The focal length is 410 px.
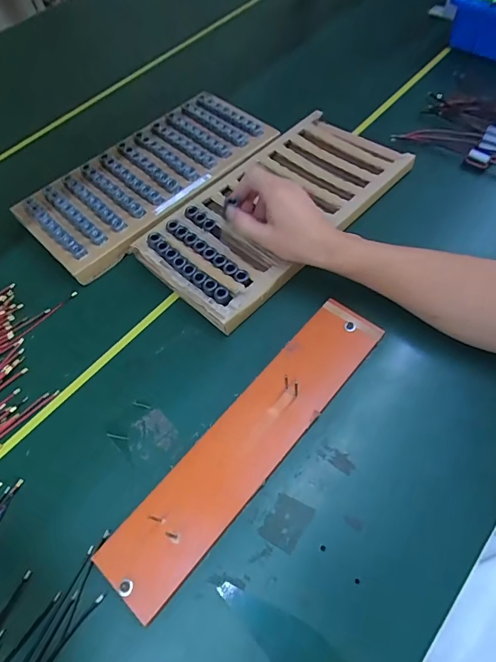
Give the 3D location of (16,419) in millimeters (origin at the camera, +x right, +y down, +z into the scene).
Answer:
(-242, 92, 423)

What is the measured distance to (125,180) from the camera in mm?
569

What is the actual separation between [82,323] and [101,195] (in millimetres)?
191

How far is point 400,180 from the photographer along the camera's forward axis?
0.546 metres

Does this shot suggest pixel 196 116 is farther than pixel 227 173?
Yes

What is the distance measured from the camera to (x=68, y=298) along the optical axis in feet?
1.655

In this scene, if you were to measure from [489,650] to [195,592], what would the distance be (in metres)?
0.244

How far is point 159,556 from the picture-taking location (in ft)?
1.127

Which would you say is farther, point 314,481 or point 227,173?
point 227,173

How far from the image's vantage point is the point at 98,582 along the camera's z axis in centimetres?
34.2

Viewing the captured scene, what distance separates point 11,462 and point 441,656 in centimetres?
43.1

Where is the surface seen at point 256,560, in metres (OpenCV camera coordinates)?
(0.007, 0.194, 0.343)

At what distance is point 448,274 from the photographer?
408 mm

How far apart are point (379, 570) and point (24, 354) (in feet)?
1.404

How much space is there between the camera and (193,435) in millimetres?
403

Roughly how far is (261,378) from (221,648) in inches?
8.93

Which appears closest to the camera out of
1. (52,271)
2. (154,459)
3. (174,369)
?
(154,459)

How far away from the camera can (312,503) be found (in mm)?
365

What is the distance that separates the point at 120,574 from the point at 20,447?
0.549 ft

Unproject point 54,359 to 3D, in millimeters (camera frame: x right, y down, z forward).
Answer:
(-222, 32, 467)

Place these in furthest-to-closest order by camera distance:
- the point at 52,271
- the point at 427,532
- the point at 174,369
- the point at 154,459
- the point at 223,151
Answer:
the point at 223,151 → the point at 52,271 → the point at 174,369 → the point at 154,459 → the point at 427,532

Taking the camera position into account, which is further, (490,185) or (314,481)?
(490,185)

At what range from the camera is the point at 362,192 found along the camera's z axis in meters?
0.530
